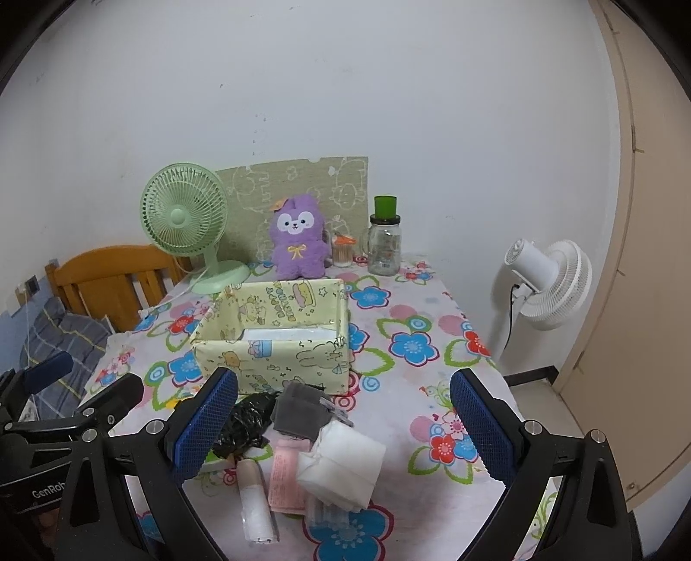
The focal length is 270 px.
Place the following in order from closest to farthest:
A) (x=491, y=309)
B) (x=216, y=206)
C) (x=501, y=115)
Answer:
(x=216, y=206)
(x=501, y=115)
(x=491, y=309)

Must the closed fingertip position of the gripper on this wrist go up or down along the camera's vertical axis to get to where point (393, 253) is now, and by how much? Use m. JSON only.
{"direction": "up", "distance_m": 0.134}

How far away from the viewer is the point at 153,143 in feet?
1.806

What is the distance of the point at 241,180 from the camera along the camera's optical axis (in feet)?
2.102

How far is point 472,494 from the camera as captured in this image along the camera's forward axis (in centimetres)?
19.4

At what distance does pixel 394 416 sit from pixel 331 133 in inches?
25.32

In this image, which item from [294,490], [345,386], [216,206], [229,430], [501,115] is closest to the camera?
[294,490]

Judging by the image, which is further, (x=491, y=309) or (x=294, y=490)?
(x=491, y=309)

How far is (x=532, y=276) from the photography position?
0.600m

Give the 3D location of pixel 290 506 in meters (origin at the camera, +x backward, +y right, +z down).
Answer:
(-0.195, -0.052, 0.206)

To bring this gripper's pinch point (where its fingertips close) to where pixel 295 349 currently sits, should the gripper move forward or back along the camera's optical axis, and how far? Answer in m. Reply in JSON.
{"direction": "forward", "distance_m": 0.158}

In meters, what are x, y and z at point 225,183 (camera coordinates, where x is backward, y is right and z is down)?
(-0.641, -0.327, -0.311)

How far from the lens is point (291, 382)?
302mm

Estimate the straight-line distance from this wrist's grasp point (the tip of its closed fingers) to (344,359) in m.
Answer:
0.175

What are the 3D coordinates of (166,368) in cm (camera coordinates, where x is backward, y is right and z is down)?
(-37.0, -30.3, 12.4)

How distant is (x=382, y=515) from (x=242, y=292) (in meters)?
0.379

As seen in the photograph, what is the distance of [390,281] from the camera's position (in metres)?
0.610

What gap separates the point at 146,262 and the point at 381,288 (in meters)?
0.749

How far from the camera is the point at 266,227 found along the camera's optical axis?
71.0 centimetres

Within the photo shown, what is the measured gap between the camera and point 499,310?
0.865m

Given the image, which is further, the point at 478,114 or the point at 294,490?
the point at 478,114

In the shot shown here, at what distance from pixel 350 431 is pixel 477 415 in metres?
0.201

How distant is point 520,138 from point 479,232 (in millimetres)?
348

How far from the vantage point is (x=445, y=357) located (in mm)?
383

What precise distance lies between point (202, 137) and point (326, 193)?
1.318 feet

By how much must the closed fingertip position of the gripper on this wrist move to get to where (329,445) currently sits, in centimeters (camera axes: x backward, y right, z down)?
(-9.8, -1.5, 10.8)
